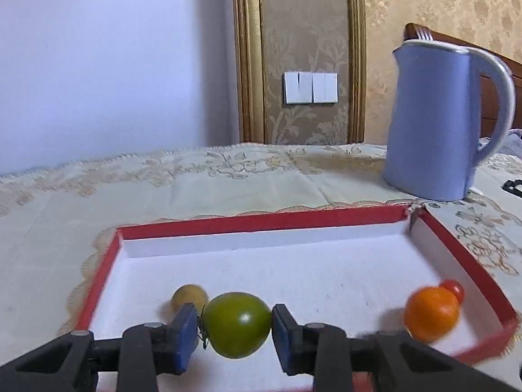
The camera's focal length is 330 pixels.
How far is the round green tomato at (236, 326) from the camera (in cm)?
15.0
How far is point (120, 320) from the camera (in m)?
0.24
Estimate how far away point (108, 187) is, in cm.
49.5
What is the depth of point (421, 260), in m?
0.29
